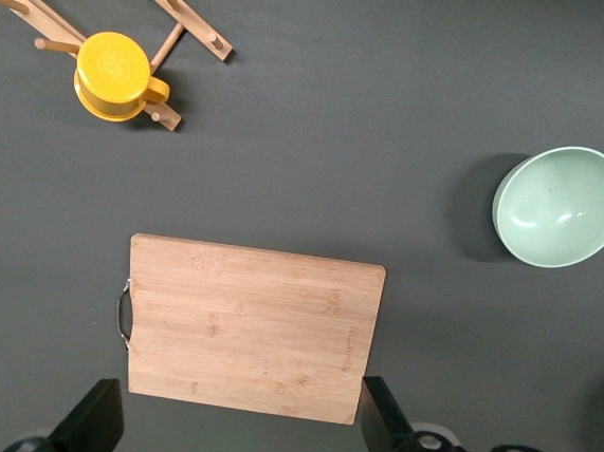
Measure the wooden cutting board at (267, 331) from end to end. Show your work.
Real size: about 32.4 cm
Edge pixels: (132, 313), (369, 345)
Size in pixels = sqrt((369 - 132)^2 + (345 - 313)^2) = 239 px
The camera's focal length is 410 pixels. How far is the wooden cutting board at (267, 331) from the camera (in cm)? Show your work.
Depth = focal length * real size / size in pixels = 410 * 32.4 / 239 = 55.6 cm
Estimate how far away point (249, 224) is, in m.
0.528
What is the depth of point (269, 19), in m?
0.464
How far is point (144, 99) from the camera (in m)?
0.442
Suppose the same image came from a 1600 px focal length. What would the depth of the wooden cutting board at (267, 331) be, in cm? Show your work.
Depth = focal length * real size / size in pixels = 1600 * 32.4 / 239 = 216.9 cm
